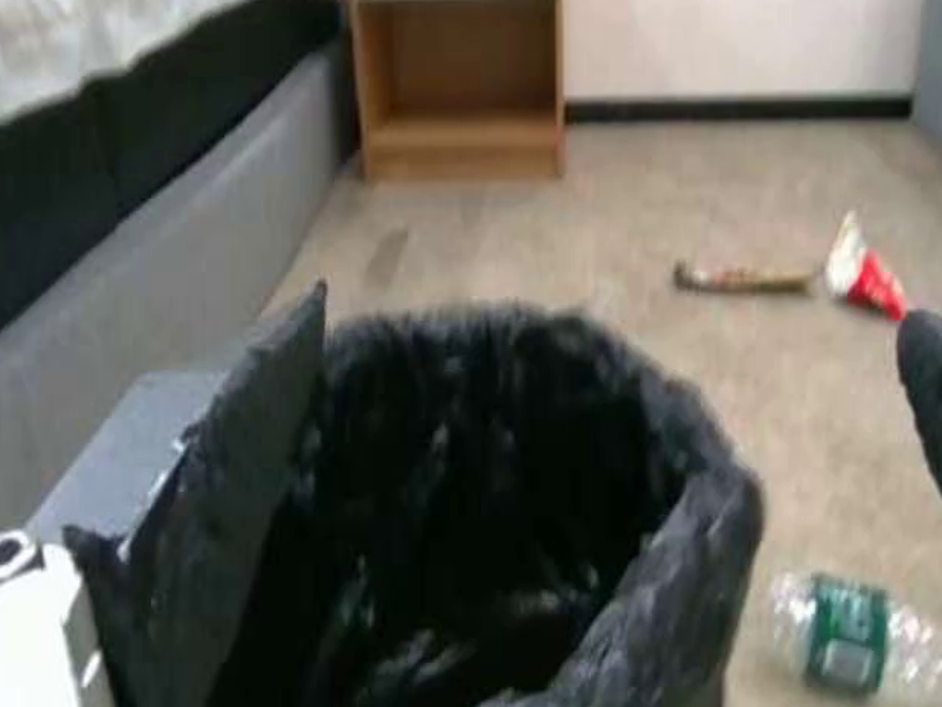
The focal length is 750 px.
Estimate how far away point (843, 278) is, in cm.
109.0
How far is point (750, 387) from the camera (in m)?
0.932
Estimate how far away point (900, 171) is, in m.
1.512
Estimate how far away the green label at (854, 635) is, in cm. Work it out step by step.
Real size ≈ 5.4 cm
Edge pixels: (812, 632), (886, 638)
Apparent size = √((886 − 812)² + (638 − 632)²) = 74 px
Distance from the camera = focal length × real size ÷ apparent size = 750 × 5.4 ÷ 74 = 54.7 cm
